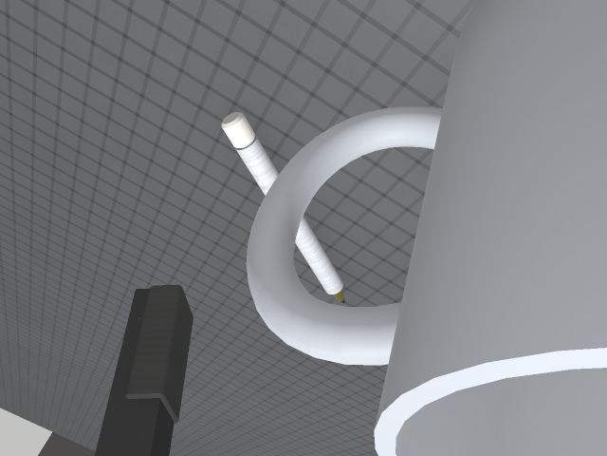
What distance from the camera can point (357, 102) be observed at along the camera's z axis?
15.3 cm

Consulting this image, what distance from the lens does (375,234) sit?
195 millimetres

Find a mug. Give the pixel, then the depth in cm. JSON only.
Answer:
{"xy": [476, 246], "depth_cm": 5.9}

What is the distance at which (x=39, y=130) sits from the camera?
212 mm

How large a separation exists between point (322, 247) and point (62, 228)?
151 mm

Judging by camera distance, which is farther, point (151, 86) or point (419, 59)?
point (151, 86)

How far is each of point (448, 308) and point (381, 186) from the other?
0.400 ft

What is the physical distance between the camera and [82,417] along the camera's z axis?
595 mm

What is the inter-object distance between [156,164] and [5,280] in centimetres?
21.8

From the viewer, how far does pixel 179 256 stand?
253 mm

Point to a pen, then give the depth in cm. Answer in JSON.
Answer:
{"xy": [265, 180], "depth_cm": 17.9}

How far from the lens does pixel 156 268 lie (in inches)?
10.61

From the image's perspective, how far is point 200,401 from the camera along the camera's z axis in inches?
16.31

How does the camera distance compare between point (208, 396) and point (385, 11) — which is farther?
point (208, 396)

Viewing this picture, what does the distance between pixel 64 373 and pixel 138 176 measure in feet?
1.151

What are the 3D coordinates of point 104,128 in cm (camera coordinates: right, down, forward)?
(-8.0, -4.0, 19.8)

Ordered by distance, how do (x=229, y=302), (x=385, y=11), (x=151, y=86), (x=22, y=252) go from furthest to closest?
(x=22, y=252) → (x=229, y=302) → (x=151, y=86) → (x=385, y=11)

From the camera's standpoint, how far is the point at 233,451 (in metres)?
0.500

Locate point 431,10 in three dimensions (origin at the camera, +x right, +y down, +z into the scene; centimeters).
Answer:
(3.3, -5.5, 12.7)
